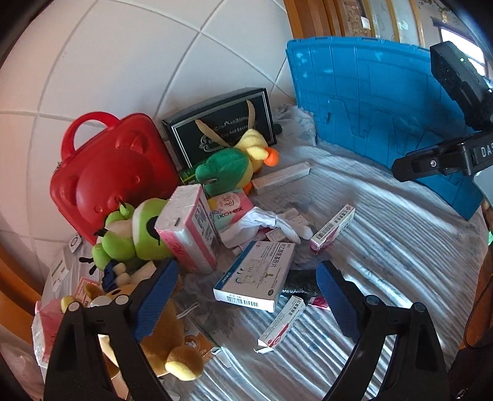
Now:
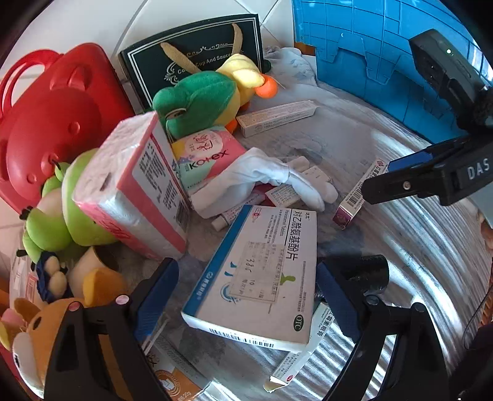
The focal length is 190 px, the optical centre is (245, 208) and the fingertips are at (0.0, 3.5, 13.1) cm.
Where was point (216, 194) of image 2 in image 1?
[235, 233]
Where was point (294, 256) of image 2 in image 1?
[274, 265]
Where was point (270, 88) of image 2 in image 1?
[273, 159]
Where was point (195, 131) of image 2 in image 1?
[223, 192]
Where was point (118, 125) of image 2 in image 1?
[177, 189]
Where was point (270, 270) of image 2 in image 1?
[260, 271]
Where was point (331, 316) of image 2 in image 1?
[298, 304]
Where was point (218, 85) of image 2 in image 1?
[236, 162]
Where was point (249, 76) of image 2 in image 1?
[257, 152]
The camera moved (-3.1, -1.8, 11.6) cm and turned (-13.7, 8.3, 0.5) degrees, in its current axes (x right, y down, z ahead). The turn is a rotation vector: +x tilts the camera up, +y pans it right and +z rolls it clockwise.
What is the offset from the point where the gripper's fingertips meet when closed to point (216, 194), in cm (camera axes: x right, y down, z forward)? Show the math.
Match in image 1: (235, 233)
Lens distortion: too large to triangulate
Depth by eye ≈ 16.6 cm
Right of the camera = (x − centre x) × depth ÷ focal length = (216 − 245) × 16.6 ÷ 190 = -2.5 cm
Down from the camera = (y − centre y) × depth ÷ focal length = (194 − 208) × 16.6 ÷ 190 = -1.2 cm
From the fingertips = (right, down, depth) − fingertips = (-2.5, -1.2, 16.6) − (0.0, 3.5, 13.1) = (-2.5, -4.7, 3.5) cm
If I closed now, would that point be between the fingertips? no
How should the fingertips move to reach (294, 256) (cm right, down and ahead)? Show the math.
Match in image 1: (274, 265)
Lens distortion: small
Without the rotation = (274, 265) rotated by (13.7, -8.3, -0.5) degrees = (246, 217)
Shift in x = 246 − 294 = -48 px
Pixels from centre = 246 − 245 = 1 px
Depth = (focal length × move right − pixels from centre × move ahead) ÷ shift = (190 × (-3.1) − 1 × 11.6) ÷ (-48) = (-589 − 11.6) ÷ (-48) = -600.6 ÷ (-48) = 12.5 cm
Right of the camera ≈ 3.4 cm
Down from the camera ≈ 3.3 cm
From the fingertips = (right, down, depth) − fingertips = (3.4, 3.3, 12.5) − (0.0, 3.5, 13.1) = (3.4, -0.2, -0.6) cm
If I closed now, would that point be between the fingertips? maybe
